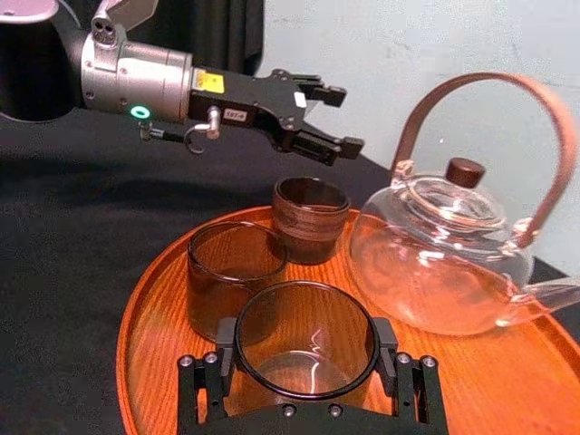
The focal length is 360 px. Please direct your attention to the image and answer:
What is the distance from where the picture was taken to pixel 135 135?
1.860ft

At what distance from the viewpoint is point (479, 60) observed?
46.0cm

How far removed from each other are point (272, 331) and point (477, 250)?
162 millimetres

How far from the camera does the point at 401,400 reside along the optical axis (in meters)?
0.142

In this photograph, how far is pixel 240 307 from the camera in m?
0.218

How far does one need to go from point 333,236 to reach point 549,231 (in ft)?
0.928

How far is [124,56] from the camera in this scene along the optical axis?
0.268 metres

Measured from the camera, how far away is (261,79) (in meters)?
0.323

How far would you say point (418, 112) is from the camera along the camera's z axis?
295 mm

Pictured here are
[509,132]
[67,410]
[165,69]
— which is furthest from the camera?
[509,132]

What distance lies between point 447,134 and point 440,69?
0.306 ft

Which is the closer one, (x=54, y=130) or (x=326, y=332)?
(x=326, y=332)

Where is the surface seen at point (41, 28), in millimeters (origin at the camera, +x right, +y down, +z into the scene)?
(-165, -128, 233)

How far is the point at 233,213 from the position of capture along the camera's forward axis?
39.9 centimetres

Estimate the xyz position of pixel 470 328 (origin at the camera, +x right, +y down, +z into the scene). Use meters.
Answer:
(0.133, 0.079, 0.264)

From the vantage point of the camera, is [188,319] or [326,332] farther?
[188,319]

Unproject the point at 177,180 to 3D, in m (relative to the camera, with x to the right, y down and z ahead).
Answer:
(-0.145, -0.053, 0.450)

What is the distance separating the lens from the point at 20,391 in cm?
19.4

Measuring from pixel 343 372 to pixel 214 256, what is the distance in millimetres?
126

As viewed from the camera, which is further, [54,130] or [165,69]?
[54,130]

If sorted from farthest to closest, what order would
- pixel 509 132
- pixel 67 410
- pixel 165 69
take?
pixel 509 132 > pixel 165 69 > pixel 67 410

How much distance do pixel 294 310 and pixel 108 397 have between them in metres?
0.117

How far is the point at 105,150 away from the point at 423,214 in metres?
0.434
